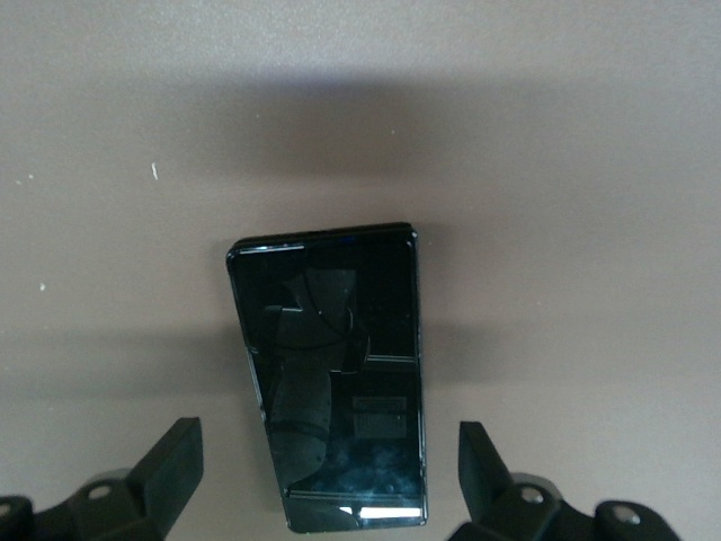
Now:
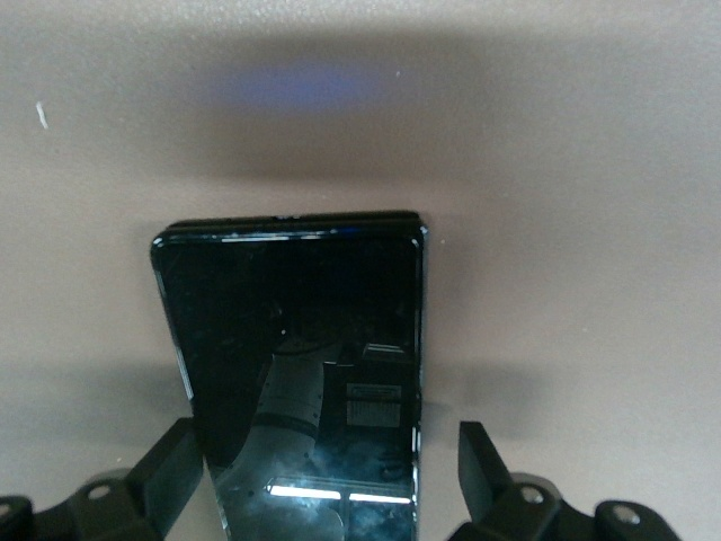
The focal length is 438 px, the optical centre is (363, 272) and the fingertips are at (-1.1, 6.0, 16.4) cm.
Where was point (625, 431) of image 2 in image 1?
[573, 378]
